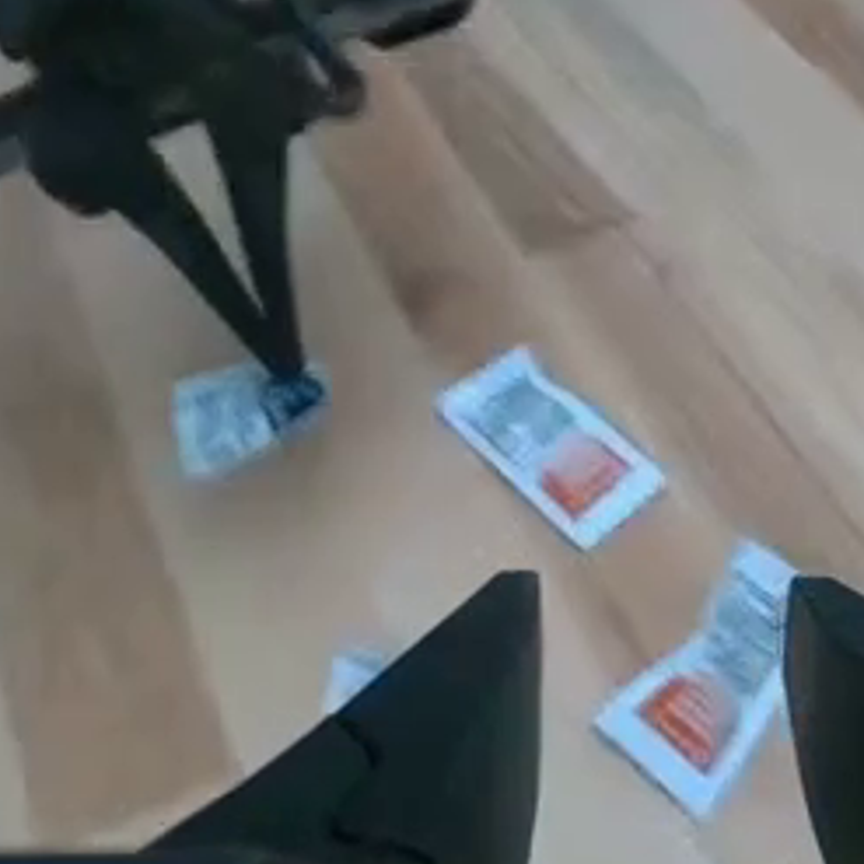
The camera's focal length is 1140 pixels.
Moving sideways at a steady speed, the white printed packet at x=582, y=473 would exit the picture quickest by heading which way, right or left?

right

Counting pixel columns from the left edge, does the white printed packet at x=582, y=473 come before the middle column?

no

